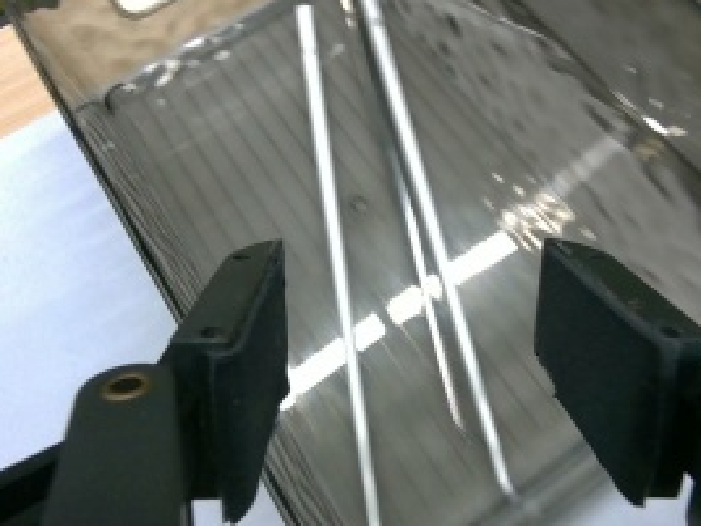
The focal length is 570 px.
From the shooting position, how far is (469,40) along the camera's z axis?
27.4 cm

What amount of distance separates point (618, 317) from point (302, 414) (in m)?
0.164

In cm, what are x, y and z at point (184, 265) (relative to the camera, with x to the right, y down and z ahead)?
(-6.5, 0.1, 22.6)

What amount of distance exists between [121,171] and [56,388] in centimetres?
9.8

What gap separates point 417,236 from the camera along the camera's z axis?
0.244 m

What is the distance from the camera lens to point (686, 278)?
0.747 feet

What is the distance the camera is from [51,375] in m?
0.244

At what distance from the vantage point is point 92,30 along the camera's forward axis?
0.260m

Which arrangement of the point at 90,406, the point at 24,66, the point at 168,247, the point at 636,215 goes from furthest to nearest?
the point at 24,66, the point at 636,215, the point at 168,247, the point at 90,406

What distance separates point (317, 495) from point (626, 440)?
0.505ft

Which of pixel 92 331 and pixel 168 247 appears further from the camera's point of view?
pixel 92 331

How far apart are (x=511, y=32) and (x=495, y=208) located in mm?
95

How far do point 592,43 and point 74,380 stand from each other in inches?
11.07

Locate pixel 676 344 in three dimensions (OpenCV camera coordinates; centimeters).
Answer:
(4.0, 1.0, 6.9)

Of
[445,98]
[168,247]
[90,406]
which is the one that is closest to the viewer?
[90,406]

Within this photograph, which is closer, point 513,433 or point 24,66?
point 513,433

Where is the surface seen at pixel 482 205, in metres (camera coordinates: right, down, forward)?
(0.058, -0.025, 0.246)

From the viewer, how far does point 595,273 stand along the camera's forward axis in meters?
0.089

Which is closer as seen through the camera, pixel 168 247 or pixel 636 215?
pixel 168 247

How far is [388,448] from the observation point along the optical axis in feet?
0.711

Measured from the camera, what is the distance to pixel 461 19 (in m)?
0.278

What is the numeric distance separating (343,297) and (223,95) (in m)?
0.121

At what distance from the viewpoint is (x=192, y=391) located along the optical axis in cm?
7.4
